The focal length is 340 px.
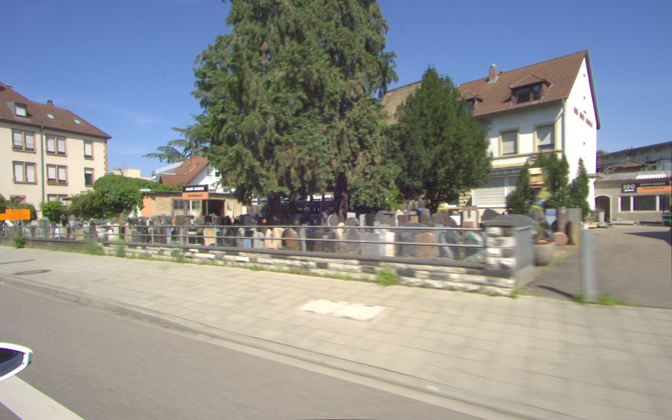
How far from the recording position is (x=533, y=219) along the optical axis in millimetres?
13536

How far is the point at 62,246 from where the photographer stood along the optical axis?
14.0 metres

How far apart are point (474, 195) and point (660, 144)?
24.3 m

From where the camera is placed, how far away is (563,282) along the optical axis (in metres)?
6.23

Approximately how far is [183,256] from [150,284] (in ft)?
8.44

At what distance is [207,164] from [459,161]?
11.4m

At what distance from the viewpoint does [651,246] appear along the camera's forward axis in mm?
11204

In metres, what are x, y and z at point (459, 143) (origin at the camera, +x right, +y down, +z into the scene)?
(5.95, -3.41, 16.70)

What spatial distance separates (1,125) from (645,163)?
6704 cm

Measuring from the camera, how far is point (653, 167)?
31.6m

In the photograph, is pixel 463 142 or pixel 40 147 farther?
pixel 40 147

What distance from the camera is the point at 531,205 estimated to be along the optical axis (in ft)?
49.7

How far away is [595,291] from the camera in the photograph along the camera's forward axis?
5567mm

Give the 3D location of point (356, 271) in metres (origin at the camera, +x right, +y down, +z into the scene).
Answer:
(0.40, 1.04, 6.83)

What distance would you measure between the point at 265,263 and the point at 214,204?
35236 mm

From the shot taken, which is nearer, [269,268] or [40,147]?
[269,268]

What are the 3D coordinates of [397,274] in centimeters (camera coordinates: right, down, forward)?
(113, 103, 639)

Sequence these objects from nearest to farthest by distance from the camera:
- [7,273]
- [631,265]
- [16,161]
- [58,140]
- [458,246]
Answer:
[458,246] < [631,265] < [7,273] < [16,161] < [58,140]

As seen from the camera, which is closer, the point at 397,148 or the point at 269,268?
the point at 269,268

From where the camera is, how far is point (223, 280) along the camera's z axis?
7325 mm

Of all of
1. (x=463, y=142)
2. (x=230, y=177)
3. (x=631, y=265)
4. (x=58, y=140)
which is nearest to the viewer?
(x=631, y=265)

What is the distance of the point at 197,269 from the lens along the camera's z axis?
853cm

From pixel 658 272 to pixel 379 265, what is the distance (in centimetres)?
556
